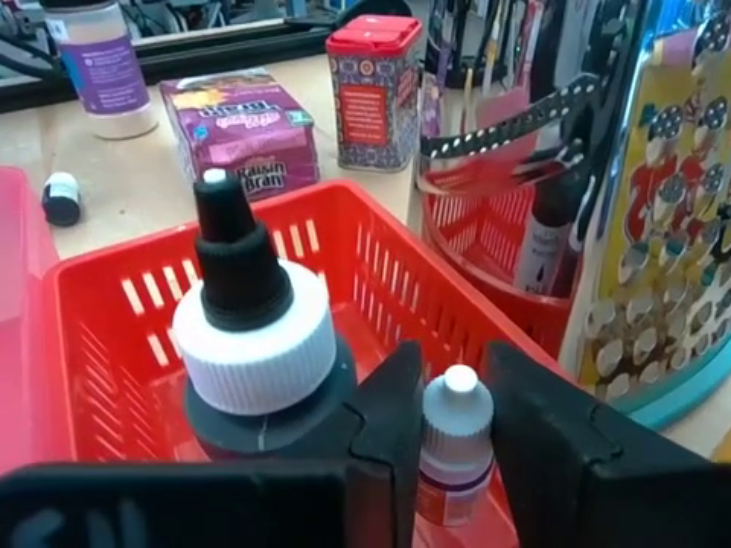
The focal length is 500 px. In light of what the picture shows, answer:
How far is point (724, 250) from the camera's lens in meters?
0.134

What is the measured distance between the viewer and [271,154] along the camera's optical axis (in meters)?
0.288

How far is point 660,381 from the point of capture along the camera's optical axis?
0.157 m

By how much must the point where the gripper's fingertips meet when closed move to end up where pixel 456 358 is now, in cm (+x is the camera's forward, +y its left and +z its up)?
(4.6, -1.0, -0.8)

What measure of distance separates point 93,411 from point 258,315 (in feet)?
0.274

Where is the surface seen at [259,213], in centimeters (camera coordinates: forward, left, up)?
(19.1, 4.0, 2.3)

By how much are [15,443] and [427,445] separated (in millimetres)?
163

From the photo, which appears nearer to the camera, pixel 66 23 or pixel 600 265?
pixel 600 265

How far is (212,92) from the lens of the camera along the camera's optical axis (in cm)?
32.9

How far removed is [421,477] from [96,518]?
0.069 m

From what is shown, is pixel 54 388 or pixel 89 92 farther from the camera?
pixel 89 92

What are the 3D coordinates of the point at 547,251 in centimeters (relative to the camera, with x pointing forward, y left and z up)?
(12.9, -4.9, 0.6)

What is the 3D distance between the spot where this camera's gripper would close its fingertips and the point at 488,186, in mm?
53

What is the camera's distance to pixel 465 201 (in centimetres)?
14.5

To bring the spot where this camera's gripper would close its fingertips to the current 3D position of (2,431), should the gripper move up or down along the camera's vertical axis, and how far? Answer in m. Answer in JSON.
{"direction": "down", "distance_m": 0.038}

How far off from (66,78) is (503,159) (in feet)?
1.510

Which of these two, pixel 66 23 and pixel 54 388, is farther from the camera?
pixel 66 23

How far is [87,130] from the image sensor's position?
40.4cm

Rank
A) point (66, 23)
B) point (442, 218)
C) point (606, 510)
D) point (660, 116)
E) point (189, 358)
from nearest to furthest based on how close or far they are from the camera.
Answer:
point (606, 510) < point (189, 358) < point (660, 116) < point (442, 218) < point (66, 23)

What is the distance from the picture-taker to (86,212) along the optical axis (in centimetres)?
30.7

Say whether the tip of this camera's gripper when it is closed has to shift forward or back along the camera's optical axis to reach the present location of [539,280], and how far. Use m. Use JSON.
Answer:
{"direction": "forward", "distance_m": 0.027}

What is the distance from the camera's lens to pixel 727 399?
17.4 centimetres

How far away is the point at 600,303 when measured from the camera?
0.417 ft

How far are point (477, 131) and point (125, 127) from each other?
0.334 m

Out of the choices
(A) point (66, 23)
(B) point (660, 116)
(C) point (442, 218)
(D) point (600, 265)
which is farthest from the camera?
(A) point (66, 23)

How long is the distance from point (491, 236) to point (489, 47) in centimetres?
5.1

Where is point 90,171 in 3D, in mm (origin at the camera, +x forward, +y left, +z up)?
(348, 186, 70)
